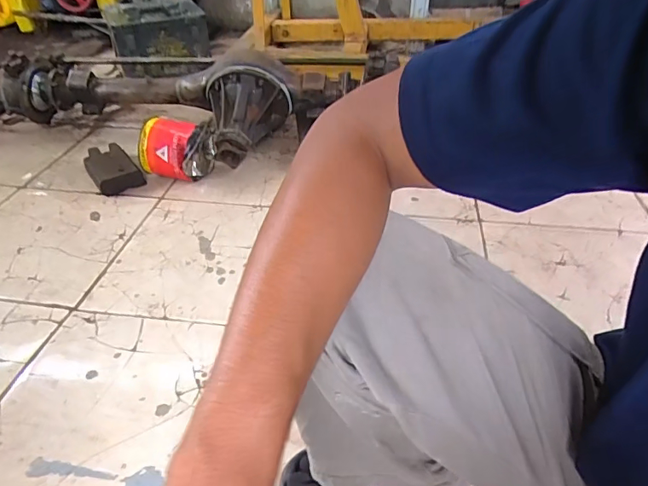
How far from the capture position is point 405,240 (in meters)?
0.35

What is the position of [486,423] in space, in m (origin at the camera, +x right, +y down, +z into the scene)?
(0.124, 0.138, 0.364)

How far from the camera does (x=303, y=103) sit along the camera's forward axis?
1440 millimetres

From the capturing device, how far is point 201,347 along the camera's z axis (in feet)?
2.80

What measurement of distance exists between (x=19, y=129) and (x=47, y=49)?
0.77 m

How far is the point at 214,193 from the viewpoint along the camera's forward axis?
4.161ft

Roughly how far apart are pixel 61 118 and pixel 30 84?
21.3 cm

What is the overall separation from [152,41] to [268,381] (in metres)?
1.86

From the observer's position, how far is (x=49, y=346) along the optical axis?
0.86 m

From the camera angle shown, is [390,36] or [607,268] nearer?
[607,268]

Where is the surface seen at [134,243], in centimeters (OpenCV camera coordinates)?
(-43.8, 0.1, 110.4)

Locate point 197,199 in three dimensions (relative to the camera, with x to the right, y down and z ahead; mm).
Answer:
(-330, -113, 1247)

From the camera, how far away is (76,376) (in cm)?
80.9

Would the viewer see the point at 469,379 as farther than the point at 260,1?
No

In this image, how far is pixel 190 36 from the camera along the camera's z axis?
1827mm

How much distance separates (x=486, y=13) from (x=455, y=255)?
2230 millimetres

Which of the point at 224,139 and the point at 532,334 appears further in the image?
the point at 224,139

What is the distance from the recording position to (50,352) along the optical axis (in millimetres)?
851

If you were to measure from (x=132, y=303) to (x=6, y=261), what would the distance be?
34.0 centimetres

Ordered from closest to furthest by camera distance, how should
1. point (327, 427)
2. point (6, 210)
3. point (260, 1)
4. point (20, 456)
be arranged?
1. point (327, 427)
2. point (20, 456)
3. point (6, 210)
4. point (260, 1)

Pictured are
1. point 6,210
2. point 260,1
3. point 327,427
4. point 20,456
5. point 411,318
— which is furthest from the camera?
point 260,1

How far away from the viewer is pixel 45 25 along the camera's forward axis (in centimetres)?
213.3

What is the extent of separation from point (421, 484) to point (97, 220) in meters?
0.99
